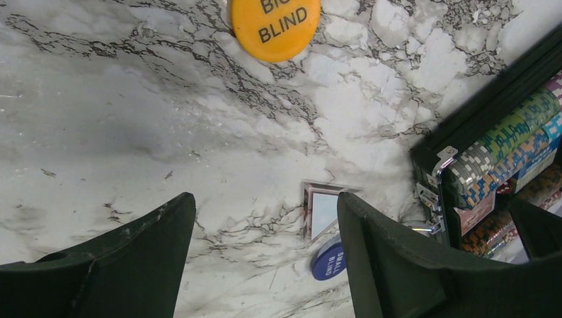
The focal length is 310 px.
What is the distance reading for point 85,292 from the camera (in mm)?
63

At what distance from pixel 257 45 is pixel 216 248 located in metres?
0.147

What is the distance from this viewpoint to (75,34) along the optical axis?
0.122m

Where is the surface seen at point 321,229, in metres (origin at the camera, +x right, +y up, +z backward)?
(0.035, -0.061, -0.264)

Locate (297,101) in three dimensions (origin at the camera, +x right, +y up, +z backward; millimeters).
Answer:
(10, 35, -190)

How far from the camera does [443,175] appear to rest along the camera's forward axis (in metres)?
0.261

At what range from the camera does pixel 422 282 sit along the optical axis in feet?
0.209

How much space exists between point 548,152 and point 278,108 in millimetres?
366

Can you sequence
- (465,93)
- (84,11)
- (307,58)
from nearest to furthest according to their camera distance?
(84,11)
(307,58)
(465,93)

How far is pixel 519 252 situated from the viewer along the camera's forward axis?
66.4 cm

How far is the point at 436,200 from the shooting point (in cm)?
27.6

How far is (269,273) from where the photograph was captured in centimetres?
27.5

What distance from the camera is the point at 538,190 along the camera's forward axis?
0.387m

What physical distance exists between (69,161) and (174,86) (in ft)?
0.203

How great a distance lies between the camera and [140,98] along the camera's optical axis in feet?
0.481

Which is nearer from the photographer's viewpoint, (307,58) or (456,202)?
(307,58)

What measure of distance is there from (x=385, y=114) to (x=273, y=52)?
11.3 cm

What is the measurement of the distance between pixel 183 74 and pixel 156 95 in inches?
0.65

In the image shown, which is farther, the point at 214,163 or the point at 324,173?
the point at 324,173

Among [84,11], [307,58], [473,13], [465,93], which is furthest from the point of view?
[465,93]

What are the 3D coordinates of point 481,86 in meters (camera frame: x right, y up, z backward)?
(0.181, 0.066, -0.273)

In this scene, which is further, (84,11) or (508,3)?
(508,3)

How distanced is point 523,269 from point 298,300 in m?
0.316
